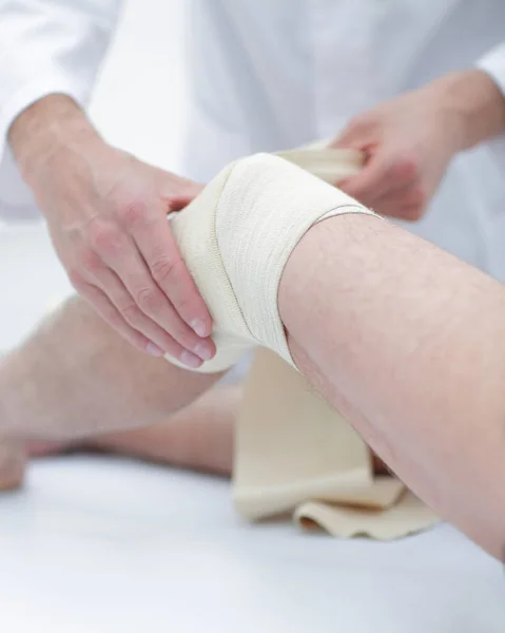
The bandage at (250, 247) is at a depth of 825 mm.
